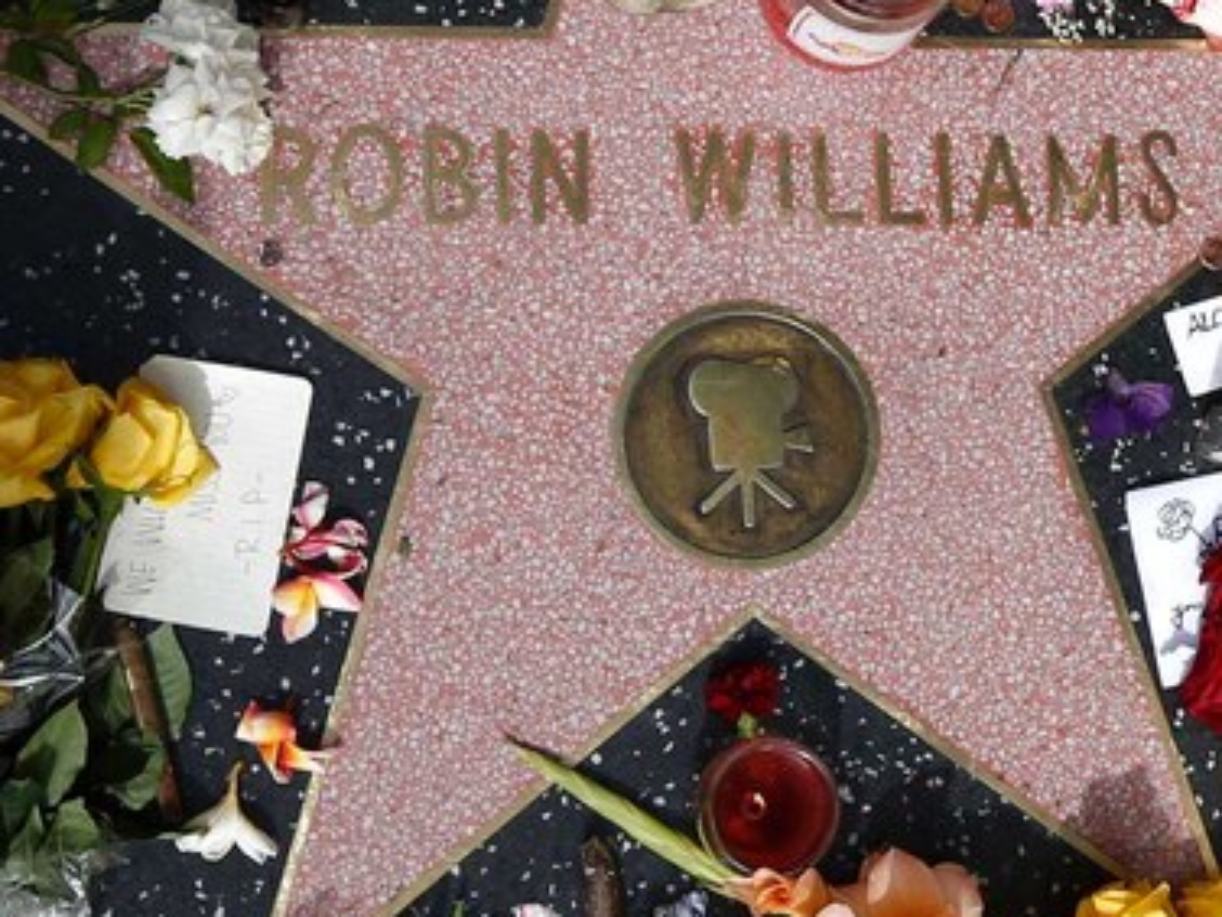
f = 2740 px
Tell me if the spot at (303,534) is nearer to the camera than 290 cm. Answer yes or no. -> yes
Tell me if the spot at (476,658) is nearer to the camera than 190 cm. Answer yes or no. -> yes
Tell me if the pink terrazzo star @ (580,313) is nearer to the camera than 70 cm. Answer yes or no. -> no
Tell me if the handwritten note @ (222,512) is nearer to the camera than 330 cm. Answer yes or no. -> yes
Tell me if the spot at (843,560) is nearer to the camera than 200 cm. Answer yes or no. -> yes
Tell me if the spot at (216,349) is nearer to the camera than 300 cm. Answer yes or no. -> yes
